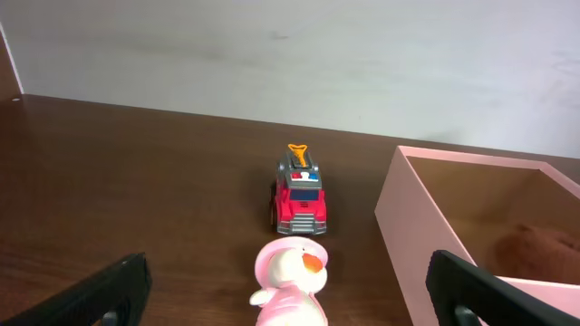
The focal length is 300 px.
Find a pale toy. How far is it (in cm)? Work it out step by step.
Position in the image: (293, 257)
Endpoints: (258, 281), (325, 281)
Size in pixels = 325 - 258 = 67 px
True size ≈ 5.8 cm
Depth = focal length * true size / size in pixels = 300 * 5.8 / 67 = 26.0 cm
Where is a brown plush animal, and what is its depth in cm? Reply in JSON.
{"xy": [536, 253], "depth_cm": 30.2}
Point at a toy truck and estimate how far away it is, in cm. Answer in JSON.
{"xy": [296, 194], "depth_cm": 31.4}
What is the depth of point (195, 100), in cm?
61.3
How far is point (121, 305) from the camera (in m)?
0.08
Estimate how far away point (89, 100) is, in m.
0.62
